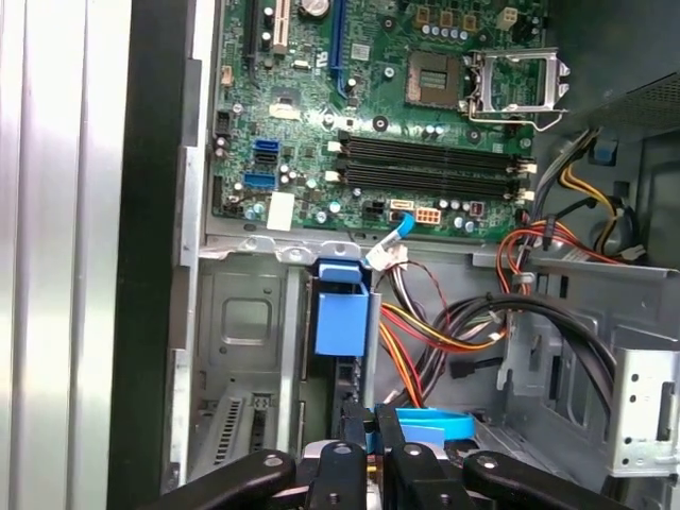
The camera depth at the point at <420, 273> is 0.337 metres.
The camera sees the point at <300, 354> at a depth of 0.181 metres.
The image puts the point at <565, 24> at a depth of 0.314 metres.
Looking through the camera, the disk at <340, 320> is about 0.177 metres away.
